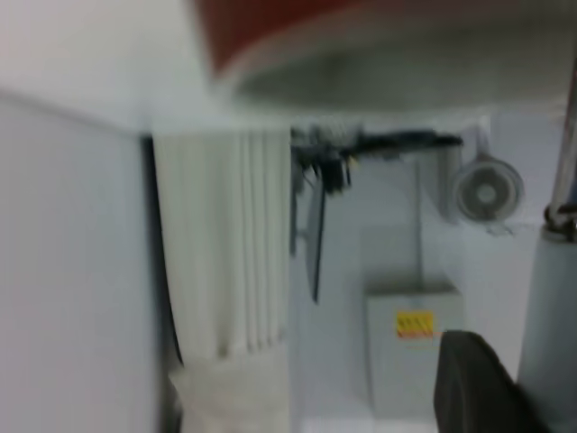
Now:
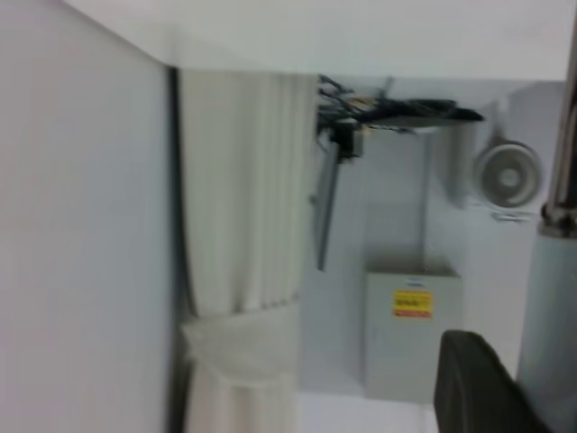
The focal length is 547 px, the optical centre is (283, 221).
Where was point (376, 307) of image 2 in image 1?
[379, 330]
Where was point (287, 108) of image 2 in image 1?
[258, 161]
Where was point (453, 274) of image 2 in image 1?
[453, 291]
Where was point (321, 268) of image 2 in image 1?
[316, 300]
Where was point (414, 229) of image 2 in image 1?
[410, 251]
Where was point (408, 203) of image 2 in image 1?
[402, 225]
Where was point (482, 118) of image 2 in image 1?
[461, 141]
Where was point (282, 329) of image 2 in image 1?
[269, 372]
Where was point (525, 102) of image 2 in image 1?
[506, 121]
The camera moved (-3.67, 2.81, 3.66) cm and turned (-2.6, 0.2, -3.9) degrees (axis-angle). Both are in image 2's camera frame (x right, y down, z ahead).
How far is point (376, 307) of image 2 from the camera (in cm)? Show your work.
In image 1: (379, 330)
Lens distortion: small
Corrected for the turn = (379, 330) rotated by (2.6, -0.2, 3.9) degrees = (370, 311)
Parallax in x = 370 - 376 = -6 px, too small to triangulate
Depth by eye ≈ 332.8 cm
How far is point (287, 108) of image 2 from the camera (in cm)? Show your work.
In image 1: (258, 161)
Lens distortion: small
Corrected for the turn = (258, 161) rotated by (2.6, -0.2, 3.9) degrees = (261, 134)
Parallax in x = 261 - 287 = -26 px
Pixels from centre = 261 - 283 = -22 px
Depth = (focal length · move right - pixels from centre · move ahead) / parallax = (547 · (-3.67) - (-22) · 3.66) / (-26) = (-2007.49 - (-80.52)) / (-26) = -1926.97 / (-26) = 74.1 cm
